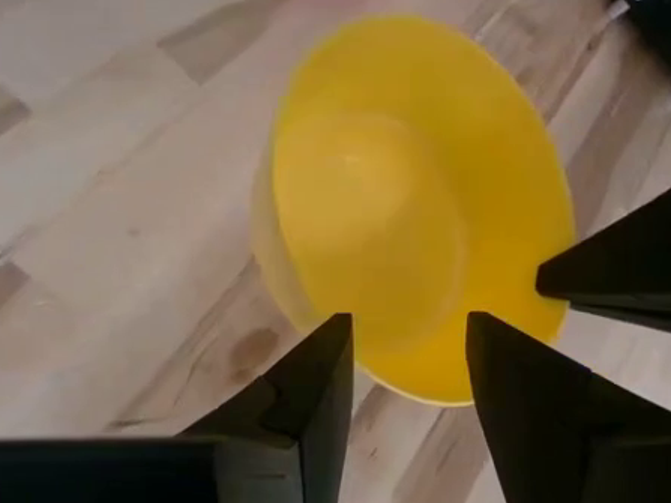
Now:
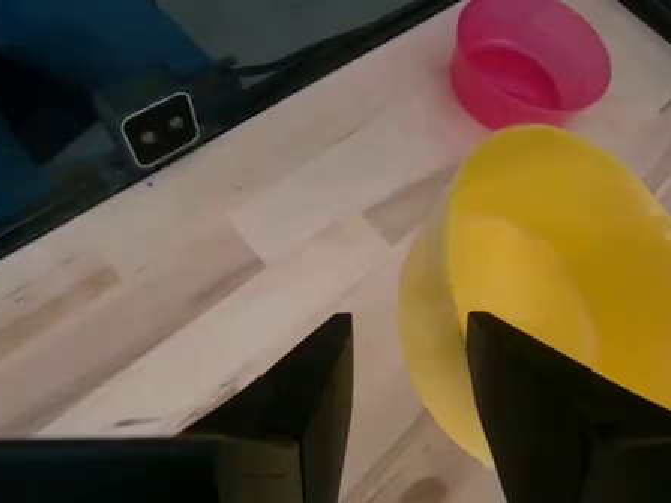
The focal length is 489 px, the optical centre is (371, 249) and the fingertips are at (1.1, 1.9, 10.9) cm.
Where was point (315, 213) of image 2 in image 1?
[95, 44]
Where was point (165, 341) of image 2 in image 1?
out of view
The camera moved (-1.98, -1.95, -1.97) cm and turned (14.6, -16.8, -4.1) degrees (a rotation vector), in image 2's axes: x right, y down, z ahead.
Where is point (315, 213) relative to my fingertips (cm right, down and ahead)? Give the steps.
In image 1: (95, 44)
Lens distortion: small, but there's too little parallax to triangulate reliably
Depth ≈ 31.6 cm
Right of the camera = (x - centre x) × depth / focal length = (315 - 371) × 31.6 / 489 = -3.6 cm
Down from the camera = (y - centre y) × depth / focal length = (213 - 249) × 31.6 / 489 = -2.3 cm
From the fingertips = (right, down, depth) - fingertips = (-3.6, -2.3, 31.6) - (1.1, 1.9, 10.9) = (-4.7, -4.2, 20.7) cm
If I closed now, would that point be between the fingertips? no
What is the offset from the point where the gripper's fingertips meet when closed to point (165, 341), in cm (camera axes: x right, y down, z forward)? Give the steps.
In image 1: out of view, so can't triangulate
Depth ≈ 26.8 cm
Right of the camera = (x - centre x) × depth / focal length = (165 - 371) × 26.8 / 489 = -11.3 cm
Down from the camera = (y - centre y) × depth / focal length = (341 - 249) × 26.8 / 489 = 5.0 cm
From the fingertips = (right, down, depth) - fingertips = (-11.3, 5.0, 26.8) - (1.1, 1.9, 10.9) = (-12.4, 3.1, 15.9) cm
If I closed now, would that point be between the fingertips? no
